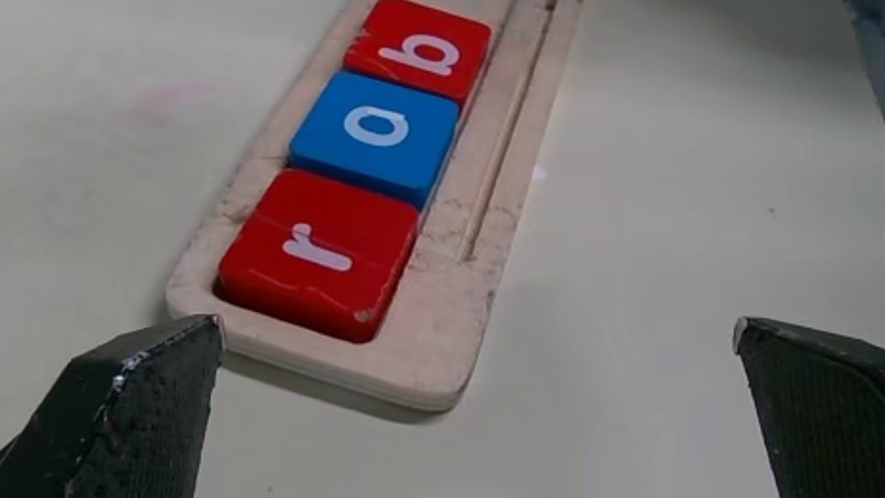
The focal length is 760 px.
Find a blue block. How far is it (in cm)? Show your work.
Location: (380, 136)
Opposite edges: (311, 113), (445, 158)
Apparent span = sqrt((445 - 311)^2 + (158 - 113)^2) = 141 px
Real span ≈ 3.3 cm
Depth = focal length * real span / apparent span = 760 * 3.3 / 141 = 17.8 cm
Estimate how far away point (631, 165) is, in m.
0.195
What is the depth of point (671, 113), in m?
0.209
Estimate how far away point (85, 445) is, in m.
0.065
